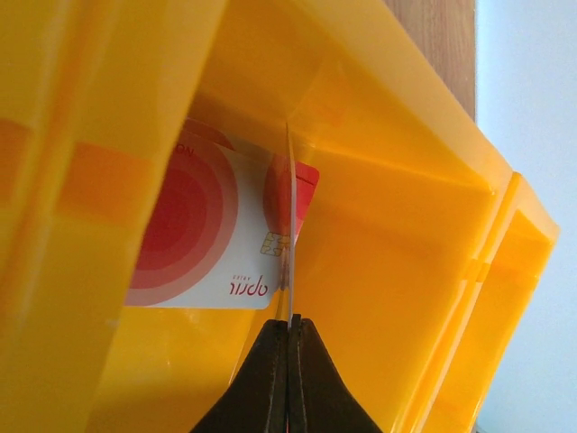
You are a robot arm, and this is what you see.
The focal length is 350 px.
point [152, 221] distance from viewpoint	10.0 cm.
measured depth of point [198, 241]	11.2 cm.
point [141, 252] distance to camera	10.0 cm.
